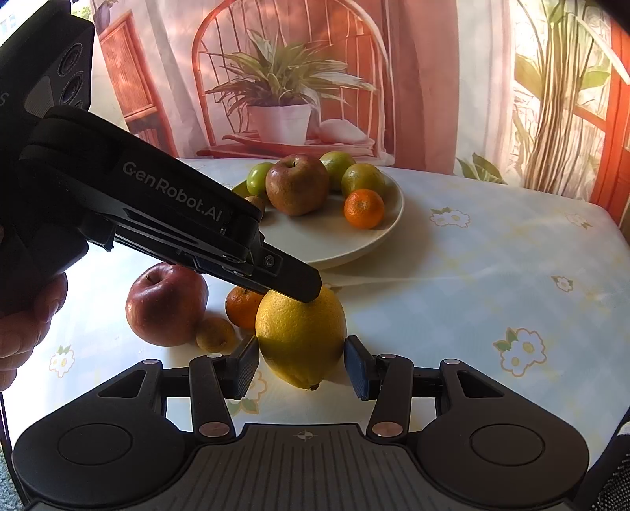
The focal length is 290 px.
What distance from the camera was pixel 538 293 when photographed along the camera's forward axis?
0.625 feet

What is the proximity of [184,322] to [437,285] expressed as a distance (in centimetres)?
19.4

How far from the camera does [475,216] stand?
27.6 cm

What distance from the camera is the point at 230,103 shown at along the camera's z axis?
1.731ft

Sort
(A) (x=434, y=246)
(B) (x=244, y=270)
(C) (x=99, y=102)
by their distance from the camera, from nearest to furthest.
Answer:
(B) (x=244, y=270) → (A) (x=434, y=246) → (C) (x=99, y=102)

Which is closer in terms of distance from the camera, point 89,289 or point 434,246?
point 434,246

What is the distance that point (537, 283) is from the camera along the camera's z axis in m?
0.197

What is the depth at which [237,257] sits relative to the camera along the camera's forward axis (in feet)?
0.299

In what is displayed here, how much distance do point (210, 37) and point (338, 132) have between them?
12.84 inches

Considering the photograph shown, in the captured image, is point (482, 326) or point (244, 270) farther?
point (482, 326)

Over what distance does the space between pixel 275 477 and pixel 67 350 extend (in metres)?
0.303

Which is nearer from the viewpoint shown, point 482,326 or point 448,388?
point 448,388

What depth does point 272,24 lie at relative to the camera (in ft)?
1.196

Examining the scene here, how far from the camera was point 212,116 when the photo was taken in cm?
56.9

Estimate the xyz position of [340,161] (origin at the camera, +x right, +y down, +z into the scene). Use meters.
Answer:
(0.043, -0.125, 0.306)

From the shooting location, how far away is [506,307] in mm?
190

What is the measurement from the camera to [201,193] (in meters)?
0.079

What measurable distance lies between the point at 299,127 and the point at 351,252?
0.385 meters

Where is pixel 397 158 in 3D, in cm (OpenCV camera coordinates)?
(17.4, -21.1, 48.1)

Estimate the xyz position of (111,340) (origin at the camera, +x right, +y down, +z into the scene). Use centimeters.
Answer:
(-17.7, 6.1, 22.9)

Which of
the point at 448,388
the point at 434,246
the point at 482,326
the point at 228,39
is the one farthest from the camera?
the point at 228,39

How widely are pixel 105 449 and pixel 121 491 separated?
1.2 centimetres

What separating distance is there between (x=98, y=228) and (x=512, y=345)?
0.253 metres
